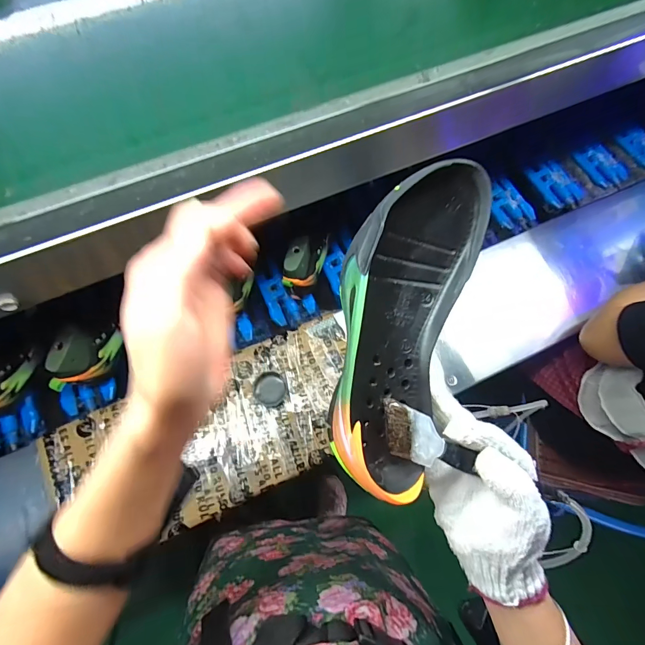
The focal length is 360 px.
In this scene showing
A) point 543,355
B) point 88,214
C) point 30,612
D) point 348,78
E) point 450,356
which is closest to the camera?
point 30,612

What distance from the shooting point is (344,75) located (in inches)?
15.73

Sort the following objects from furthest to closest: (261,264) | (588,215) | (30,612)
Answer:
(588,215) → (261,264) → (30,612)

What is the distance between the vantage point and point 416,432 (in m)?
0.271

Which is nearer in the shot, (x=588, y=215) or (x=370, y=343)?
(x=370, y=343)

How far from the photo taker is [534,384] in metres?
0.847

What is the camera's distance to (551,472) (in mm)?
862

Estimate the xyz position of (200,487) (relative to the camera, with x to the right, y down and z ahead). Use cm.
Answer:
(-20.2, 27.2, 59.6)

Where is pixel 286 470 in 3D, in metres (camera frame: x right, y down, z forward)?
(-0.060, 0.248, 0.606)

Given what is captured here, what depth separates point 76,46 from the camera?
1.308 ft

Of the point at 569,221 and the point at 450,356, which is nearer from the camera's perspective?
the point at 450,356

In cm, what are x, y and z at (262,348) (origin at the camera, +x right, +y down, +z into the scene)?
(-11.3, 4.8, 67.4)

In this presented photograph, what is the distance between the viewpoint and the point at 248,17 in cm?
41.7

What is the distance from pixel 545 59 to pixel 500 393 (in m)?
0.759

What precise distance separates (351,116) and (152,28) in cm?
25.5

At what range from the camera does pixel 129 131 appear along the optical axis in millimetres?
361

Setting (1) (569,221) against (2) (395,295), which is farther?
(1) (569,221)

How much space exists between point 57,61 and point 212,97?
176 mm

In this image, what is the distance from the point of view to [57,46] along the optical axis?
15.65 inches

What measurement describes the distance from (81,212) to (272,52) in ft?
0.884

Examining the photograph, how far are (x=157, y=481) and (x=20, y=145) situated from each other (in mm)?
357

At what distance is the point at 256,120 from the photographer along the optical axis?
378 mm

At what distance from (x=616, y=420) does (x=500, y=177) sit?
57.2 cm
